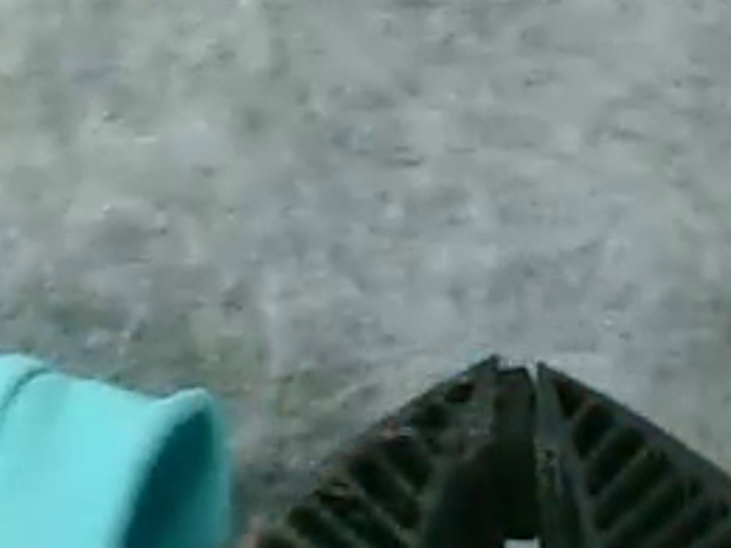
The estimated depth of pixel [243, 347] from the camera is 17 centimetres.
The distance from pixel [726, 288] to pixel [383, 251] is 5 centimetres.
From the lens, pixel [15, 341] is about 18 centimetres away.
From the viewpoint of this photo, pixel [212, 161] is 18 centimetres away.
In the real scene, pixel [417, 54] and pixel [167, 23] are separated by 4 centimetres, point to point.
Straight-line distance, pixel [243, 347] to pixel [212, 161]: 3 centimetres.
